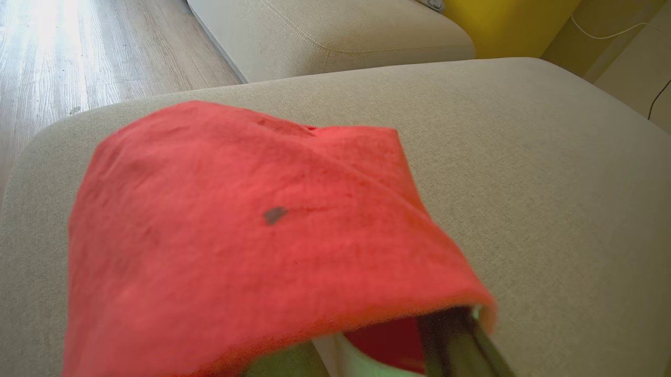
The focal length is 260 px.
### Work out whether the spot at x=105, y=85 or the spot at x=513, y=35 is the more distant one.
spot at x=105, y=85

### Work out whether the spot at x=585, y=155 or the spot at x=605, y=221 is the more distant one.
spot at x=585, y=155

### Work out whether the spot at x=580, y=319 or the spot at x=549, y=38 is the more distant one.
spot at x=549, y=38

